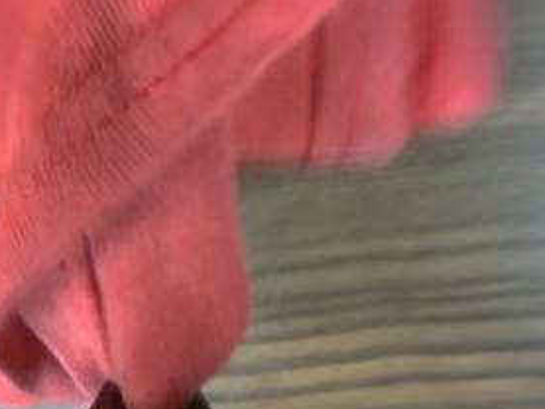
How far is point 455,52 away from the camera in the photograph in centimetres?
12.0

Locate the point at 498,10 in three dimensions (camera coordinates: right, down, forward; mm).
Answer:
(39, -34, 118)

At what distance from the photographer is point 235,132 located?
0.121 m

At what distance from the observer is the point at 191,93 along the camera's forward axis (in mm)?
112

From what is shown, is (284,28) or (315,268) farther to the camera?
(315,268)

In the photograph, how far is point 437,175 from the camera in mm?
134

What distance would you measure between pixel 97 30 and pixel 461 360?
0.108 metres

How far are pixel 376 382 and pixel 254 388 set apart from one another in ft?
0.095

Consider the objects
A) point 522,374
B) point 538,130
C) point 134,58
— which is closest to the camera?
point 134,58

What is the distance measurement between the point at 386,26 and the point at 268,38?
21 mm

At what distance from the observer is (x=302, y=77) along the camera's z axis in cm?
11.9

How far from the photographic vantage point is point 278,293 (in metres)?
0.149

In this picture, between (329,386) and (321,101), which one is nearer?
(321,101)

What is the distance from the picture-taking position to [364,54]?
118 millimetres

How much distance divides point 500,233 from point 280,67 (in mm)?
58

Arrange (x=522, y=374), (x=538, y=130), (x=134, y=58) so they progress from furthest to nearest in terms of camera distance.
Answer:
(x=522, y=374) → (x=538, y=130) → (x=134, y=58)

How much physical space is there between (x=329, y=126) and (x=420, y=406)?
7.5cm

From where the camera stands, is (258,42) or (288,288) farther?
(288,288)

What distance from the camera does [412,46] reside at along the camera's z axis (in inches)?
4.66

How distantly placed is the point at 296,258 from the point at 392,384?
0.131 ft

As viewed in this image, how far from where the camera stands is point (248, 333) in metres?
0.154

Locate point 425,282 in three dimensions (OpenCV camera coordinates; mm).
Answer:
(32, 16, 145)

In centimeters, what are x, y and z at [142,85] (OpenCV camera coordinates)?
(-2.3, -2.1, 10.9)
